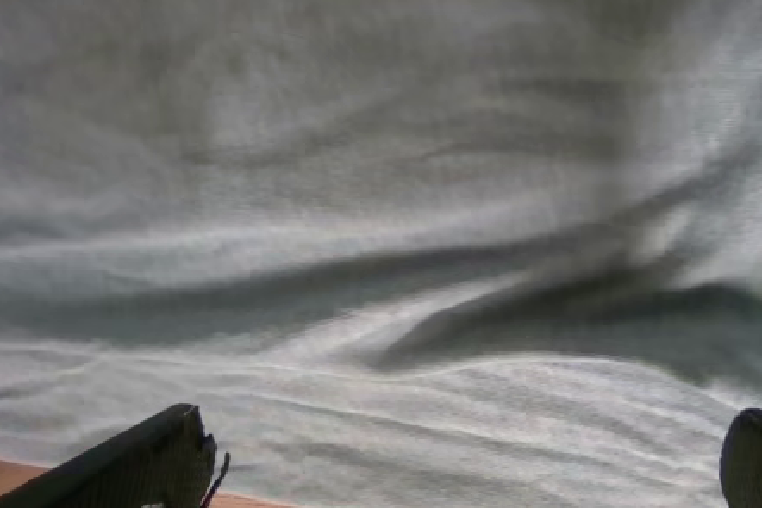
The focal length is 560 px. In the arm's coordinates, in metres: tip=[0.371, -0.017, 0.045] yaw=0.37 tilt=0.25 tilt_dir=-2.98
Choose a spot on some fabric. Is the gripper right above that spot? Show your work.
Fabric: at (473, 204)
Going straight down, the gripper lands at: (518, 291)
Offset right in the image ≈ -0.013 m
Offset up in the image ≈ 0.022 m
Image right, in the arm's axes = (cos(yaw), sin(yaw)) = (cos(0.37), sin(0.37)) = (0.932, 0.362)
Image up, in the arm's axes = (-sin(yaw), cos(yaw)) = (-0.362, 0.932)
Move = offset right * image right + offset up * image up = -0.013 * (0.932, 0.362) + 0.022 * (-0.362, 0.932) = (-0.020, 0.016) m
New position = tip + move = (0.371, -0.017) + (-0.020, 0.016) = (0.351, -0.001) m
Length of the move = sqrt((-0.020)^2 + 0.016^2) = 0.026 m
Lined up (within 0.02 m)? 0.026 >= 0.02, so no
